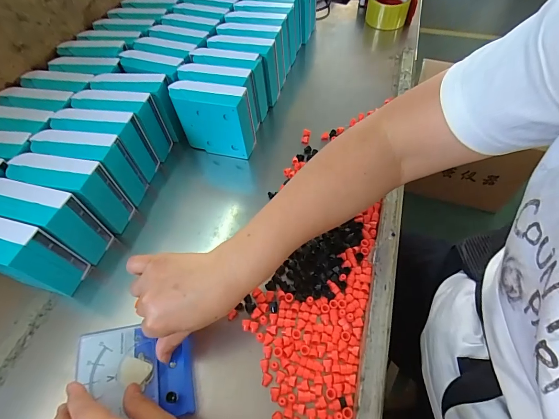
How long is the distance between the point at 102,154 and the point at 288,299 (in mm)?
289

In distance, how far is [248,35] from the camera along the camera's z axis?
52.6 cm

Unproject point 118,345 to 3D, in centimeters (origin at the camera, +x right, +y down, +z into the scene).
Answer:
(-16.1, 13.6, 32.5)

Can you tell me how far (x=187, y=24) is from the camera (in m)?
0.568

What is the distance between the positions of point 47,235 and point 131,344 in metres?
0.150

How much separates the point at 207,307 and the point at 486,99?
28.1cm

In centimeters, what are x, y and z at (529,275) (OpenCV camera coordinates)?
(17.4, 4.6, 22.1)

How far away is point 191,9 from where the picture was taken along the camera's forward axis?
595 mm

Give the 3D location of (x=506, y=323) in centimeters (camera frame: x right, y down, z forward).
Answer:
(18.0, 9.0, 25.3)

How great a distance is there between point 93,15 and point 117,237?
0.455m

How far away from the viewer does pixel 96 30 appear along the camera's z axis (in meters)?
0.571

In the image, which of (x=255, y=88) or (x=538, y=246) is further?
(x=255, y=88)

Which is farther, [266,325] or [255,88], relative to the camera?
[255,88]

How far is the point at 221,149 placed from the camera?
50.6 cm

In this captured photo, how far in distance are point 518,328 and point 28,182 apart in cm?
50.4

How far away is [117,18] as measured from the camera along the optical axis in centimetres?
59.9

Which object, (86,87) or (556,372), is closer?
(556,372)

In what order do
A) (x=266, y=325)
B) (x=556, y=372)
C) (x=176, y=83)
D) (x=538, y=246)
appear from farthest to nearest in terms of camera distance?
1. (x=176, y=83)
2. (x=266, y=325)
3. (x=538, y=246)
4. (x=556, y=372)

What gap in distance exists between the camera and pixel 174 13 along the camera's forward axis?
595mm

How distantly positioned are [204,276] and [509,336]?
10.10 inches

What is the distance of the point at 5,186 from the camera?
37.1cm

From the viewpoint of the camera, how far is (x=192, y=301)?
28.6 cm

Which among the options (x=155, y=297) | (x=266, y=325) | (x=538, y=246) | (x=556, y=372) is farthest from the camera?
(x=266, y=325)
